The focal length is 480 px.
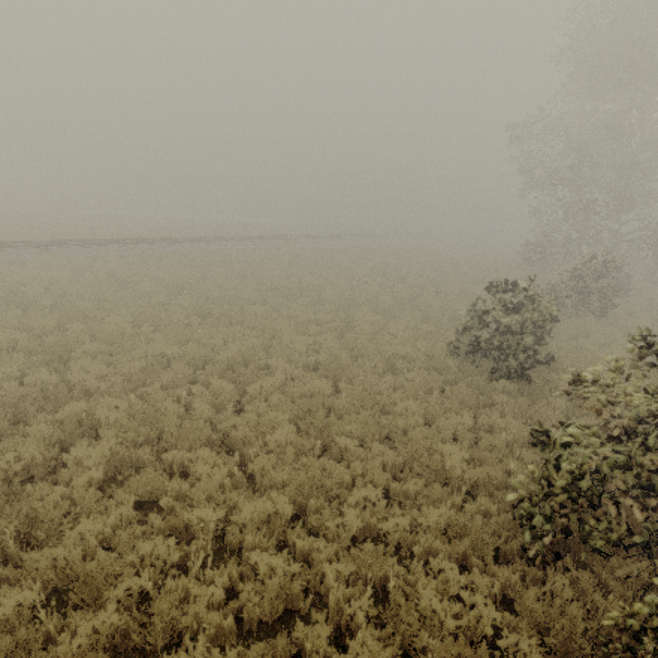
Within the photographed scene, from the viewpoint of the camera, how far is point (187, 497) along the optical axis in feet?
23.5

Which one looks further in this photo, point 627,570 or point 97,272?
point 97,272

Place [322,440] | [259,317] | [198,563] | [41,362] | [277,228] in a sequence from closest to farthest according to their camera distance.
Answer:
[198,563]
[322,440]
[41,362]
[259,317]
[277,228]

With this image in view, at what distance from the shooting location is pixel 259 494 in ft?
25.2

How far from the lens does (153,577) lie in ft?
19.8

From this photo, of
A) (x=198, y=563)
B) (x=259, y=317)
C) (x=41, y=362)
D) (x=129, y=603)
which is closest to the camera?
(x=129, y=603)

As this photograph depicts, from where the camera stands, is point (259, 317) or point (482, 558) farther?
point (259, 317)

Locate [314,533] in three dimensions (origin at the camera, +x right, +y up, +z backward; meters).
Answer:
(-0.19, -2.97, -7.15)

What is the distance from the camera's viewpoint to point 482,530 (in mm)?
6659

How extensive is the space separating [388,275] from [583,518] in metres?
22.9

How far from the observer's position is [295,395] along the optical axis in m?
11.1

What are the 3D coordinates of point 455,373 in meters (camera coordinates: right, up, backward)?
(3.51, -1.20, -13.09)

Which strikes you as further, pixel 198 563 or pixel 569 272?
pixel 569 272

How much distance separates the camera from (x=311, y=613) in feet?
17.7

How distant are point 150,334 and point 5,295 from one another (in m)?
5.57

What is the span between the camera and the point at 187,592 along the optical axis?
5.75m

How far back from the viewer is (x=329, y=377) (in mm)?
12089

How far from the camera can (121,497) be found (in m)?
7.37

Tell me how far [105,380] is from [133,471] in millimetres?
3808

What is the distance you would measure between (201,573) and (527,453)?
593 cm
